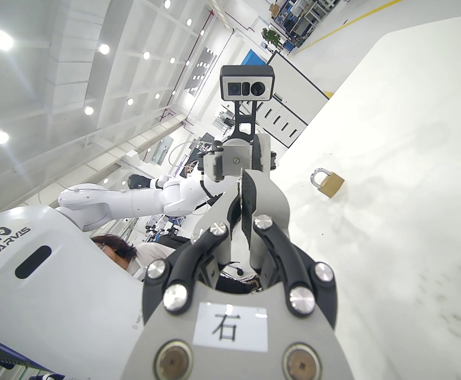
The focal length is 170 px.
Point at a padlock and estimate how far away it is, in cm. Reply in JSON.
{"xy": [330, 185], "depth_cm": 32.1}
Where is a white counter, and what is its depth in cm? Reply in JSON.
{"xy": [389, 137], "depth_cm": 27.5}
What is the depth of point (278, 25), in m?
4.75
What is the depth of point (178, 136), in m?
5.99
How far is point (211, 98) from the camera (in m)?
5.72
